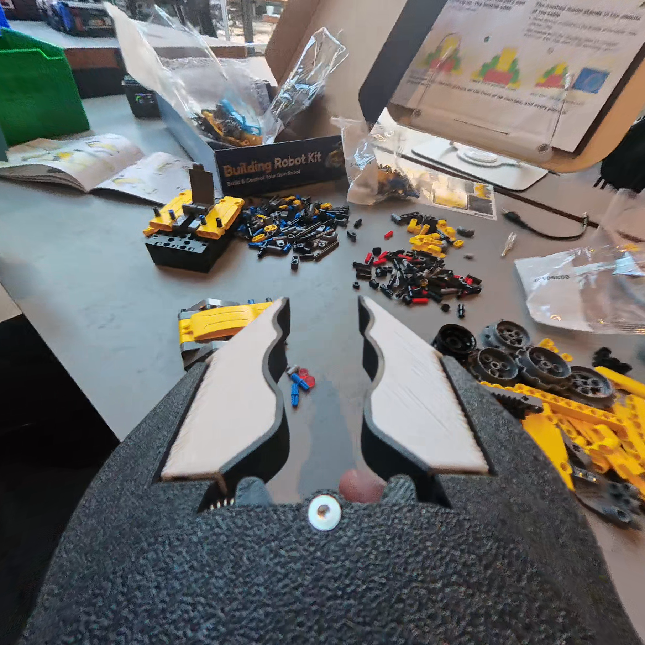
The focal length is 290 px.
Question: Kindly provide the distance between the spot at (66, 88) and the spot at (304, 490). [meters]
Answer: About 0.675 m.

Question: So how far away from us is the spot at (225, 35) in this picture (meters)?
Answer: About 2.532 m.

Question: How far is the spot at (88, 456) from me, looking through this camera (meters)?
Answer: About 0.315 m.

Question: distance camera the spot at (304, 490)
[meters]
Answer: About 0.168 m.

Question: The spot at (269, 68) and the spot at (338, 489): distance (meters)?
Answer: About 0.736 m.

Question: What's the z-distance of the spot at (145, 315) from the camera (meters)?
Answer: About 0.249 m.

Question: How far is the spot at (225, 35) from the spot at (145, 315) (meters)?
Answer: About 3.410 m.

Question: Compute the depth of the spot at (269, 68) in camera coordinates. [meters]
Answer: About 0.580 m.

